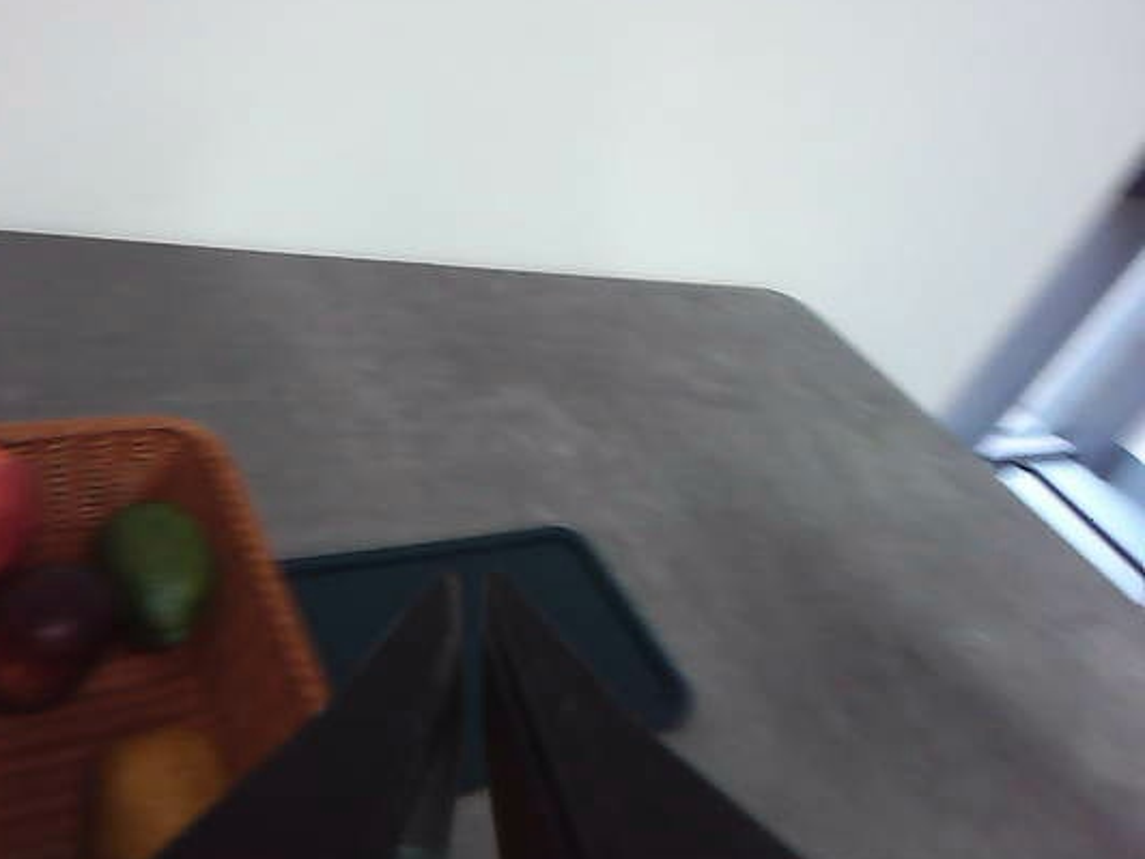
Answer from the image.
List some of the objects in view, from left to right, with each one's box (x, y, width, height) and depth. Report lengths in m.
green avocado: [97, 502, 118, 146], 0.481 m
dark blue tray: [282, 527, 411, 263], 0.585 m

